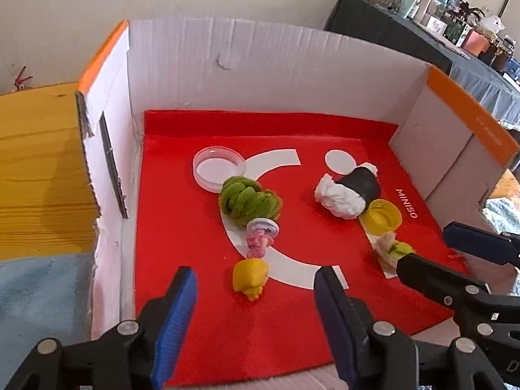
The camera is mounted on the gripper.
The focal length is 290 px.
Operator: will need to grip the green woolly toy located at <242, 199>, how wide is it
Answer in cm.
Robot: 4.1 cm
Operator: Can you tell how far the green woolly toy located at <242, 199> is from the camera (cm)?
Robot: 18.7 cm
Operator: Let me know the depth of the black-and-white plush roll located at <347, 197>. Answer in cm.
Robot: 21.2 cm
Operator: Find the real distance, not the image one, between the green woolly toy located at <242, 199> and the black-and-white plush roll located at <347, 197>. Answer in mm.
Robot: 82 mm
